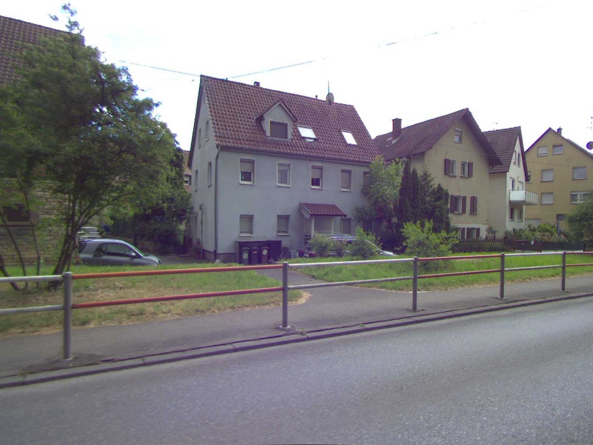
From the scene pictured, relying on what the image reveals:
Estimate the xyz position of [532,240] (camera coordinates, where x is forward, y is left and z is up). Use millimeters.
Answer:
(30107, -19943, -1458)

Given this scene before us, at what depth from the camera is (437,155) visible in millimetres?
26738

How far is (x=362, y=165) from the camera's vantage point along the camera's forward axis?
23.6 metres

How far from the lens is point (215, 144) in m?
19.1

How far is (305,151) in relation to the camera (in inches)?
837

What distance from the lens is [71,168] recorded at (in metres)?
6.21

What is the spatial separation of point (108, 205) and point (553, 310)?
8.84 meters

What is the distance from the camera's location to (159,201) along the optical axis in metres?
7.66

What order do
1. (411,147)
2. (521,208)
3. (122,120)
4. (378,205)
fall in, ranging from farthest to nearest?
(521,208)
(411,147)
(378,205)
(122,120)

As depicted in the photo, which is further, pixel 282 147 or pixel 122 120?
pixel 282 147

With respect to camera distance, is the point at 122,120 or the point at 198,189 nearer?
the point at 122,120

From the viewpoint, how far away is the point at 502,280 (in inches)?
370

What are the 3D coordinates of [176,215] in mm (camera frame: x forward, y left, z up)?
(28227, 9173, 530)

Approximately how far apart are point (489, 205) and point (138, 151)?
33891 mm

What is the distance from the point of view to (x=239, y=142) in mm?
19599

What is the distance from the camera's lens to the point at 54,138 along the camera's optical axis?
5684 mm

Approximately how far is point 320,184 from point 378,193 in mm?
3562

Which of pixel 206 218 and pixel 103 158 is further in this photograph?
pixel 206 218

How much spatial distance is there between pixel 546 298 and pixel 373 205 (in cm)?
1548

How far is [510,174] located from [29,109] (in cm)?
3750

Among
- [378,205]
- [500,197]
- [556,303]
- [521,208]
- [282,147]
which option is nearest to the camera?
[556,303]

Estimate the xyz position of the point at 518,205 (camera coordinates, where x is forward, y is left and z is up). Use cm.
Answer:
(3713, -2305, 172)

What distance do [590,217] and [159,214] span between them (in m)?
25.7
